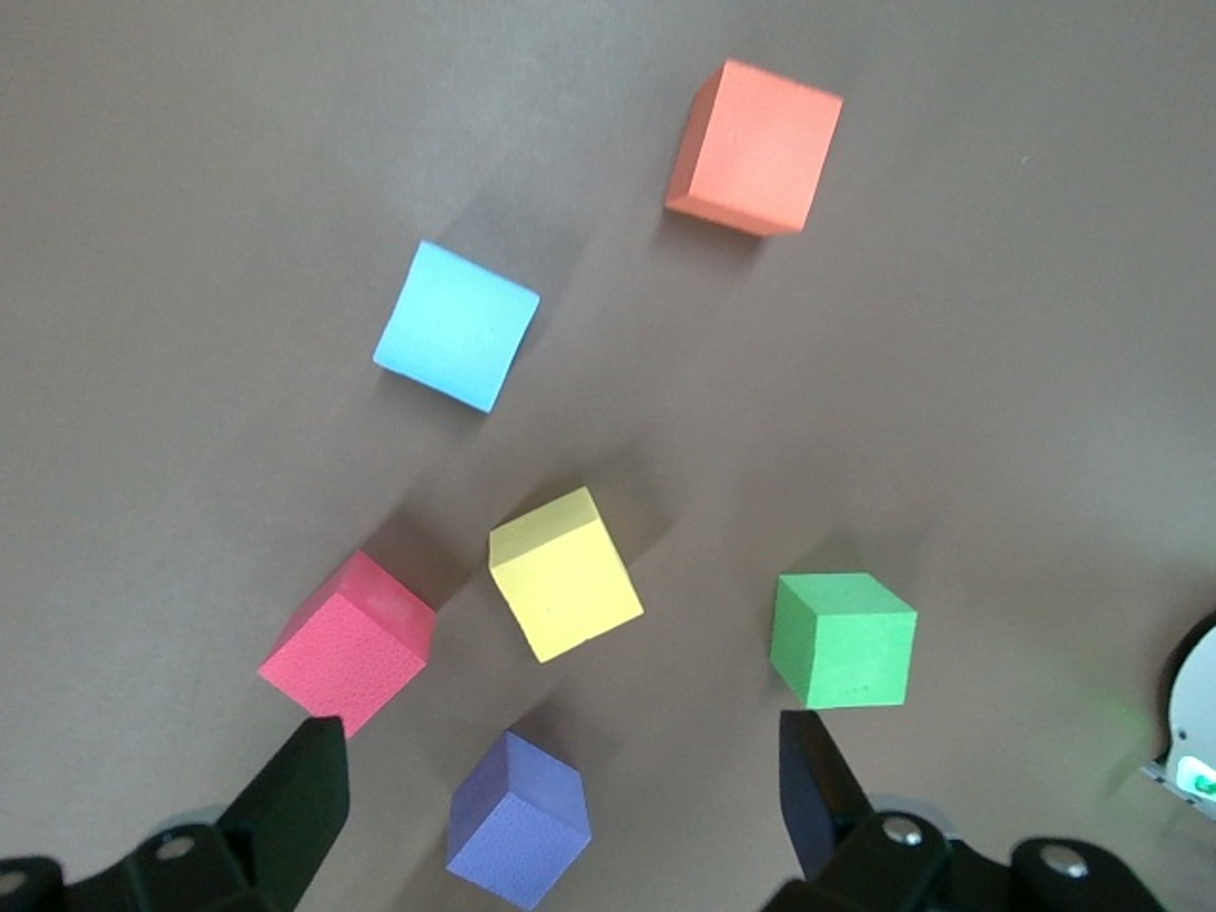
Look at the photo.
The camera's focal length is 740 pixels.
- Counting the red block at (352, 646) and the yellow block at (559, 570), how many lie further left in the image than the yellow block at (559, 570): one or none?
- One.
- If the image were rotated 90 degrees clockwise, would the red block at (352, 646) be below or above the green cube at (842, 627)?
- Above.
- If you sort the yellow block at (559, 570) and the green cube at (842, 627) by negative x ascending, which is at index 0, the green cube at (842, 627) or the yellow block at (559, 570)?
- The green cube.
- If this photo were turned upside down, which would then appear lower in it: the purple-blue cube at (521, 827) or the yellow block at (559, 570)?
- The yellow block.
